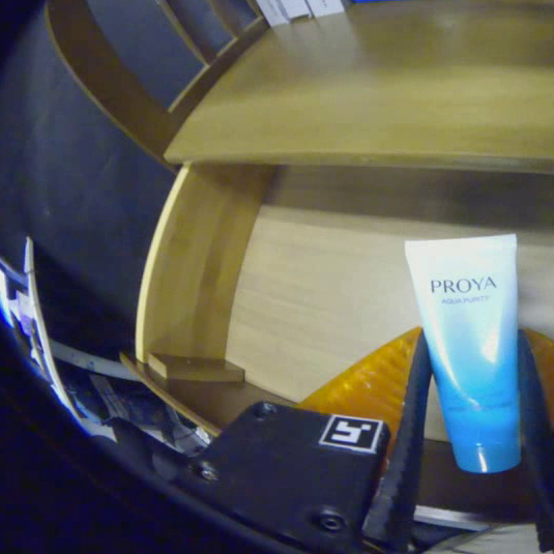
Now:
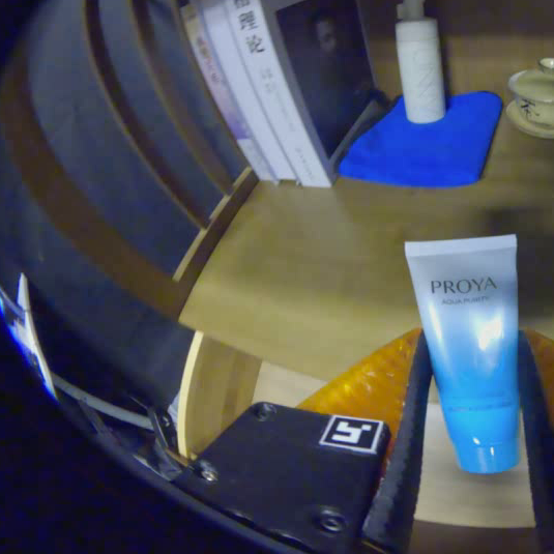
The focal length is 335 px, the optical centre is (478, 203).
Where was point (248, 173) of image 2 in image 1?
[259, 21]
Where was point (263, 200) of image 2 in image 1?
[271, 40]
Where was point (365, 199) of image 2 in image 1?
[378, 18]
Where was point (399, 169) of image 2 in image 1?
out of view
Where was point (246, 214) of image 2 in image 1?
[253, 52]
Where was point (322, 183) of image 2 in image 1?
[336, 9]
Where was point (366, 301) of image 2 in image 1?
[374, 76]
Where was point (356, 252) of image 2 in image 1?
[368, 45]
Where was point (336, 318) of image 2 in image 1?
[337, 96]
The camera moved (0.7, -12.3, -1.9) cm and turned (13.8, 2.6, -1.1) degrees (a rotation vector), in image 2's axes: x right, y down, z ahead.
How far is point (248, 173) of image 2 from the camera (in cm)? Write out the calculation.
In image 1: (259, 21)
Lens distortion: too large to triangulate
Depth by eye ≈ 29.4 cm
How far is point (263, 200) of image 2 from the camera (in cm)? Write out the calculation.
In image 1: (271, 40)
Lens distortion: too large to triangulate
Depth by eye ≈ 29.1 cm
